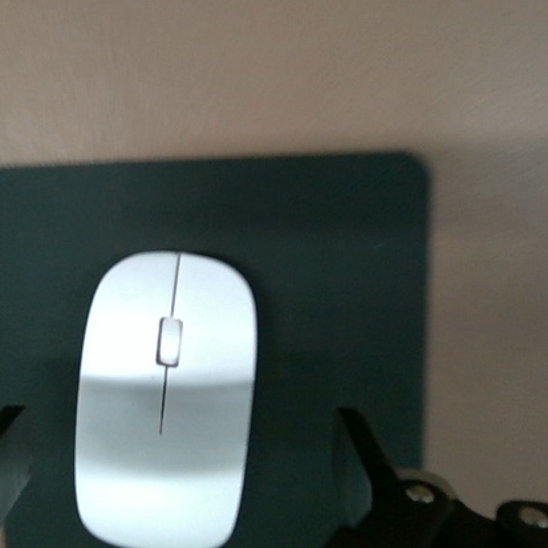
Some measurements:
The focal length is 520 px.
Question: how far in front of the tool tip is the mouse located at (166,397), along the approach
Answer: 1.1 centimeters

